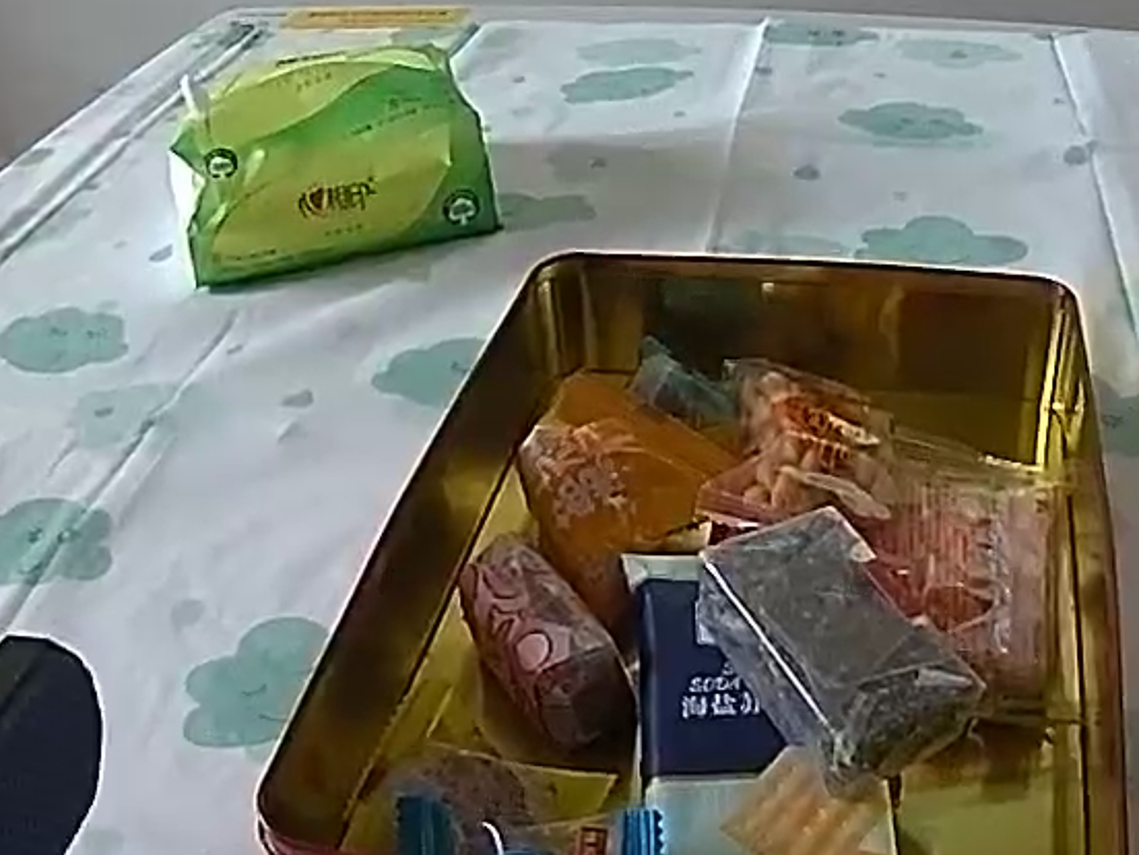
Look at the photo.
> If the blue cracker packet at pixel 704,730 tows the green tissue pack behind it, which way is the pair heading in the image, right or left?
right
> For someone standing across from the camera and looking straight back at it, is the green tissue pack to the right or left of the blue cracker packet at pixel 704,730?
right
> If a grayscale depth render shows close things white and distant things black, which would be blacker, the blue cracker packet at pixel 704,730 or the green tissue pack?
the green tissue pack
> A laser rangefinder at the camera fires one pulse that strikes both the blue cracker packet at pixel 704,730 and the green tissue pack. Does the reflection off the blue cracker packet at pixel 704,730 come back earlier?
yes
